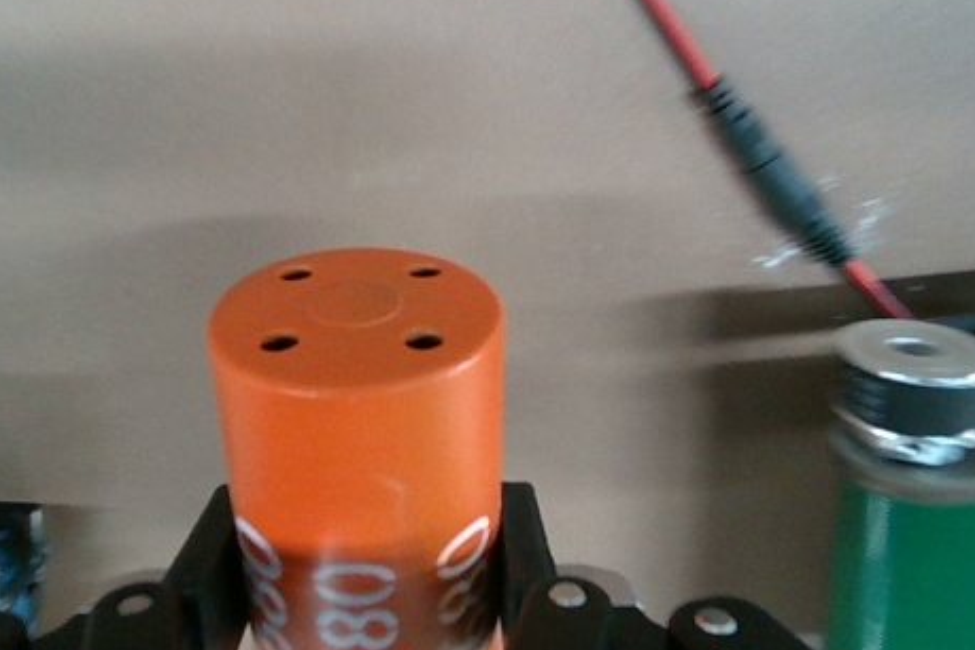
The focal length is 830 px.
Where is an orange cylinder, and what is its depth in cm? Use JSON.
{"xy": [362, 355], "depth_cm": 11.2}
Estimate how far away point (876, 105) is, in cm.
20.4
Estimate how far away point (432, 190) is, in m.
0.208
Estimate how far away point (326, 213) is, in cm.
20.9
